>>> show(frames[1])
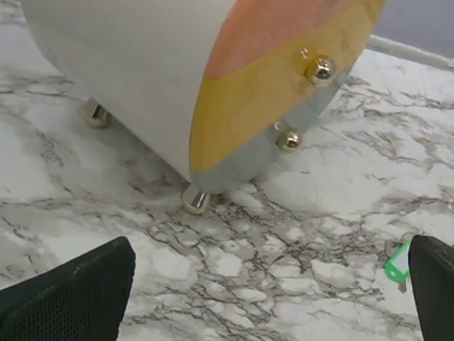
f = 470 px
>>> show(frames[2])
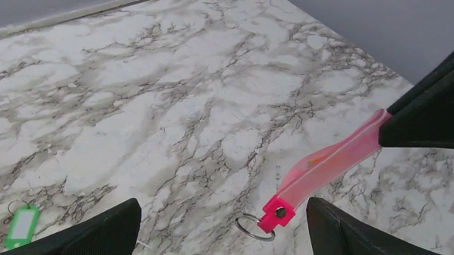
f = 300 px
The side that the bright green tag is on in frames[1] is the right.
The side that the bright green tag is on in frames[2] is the left.
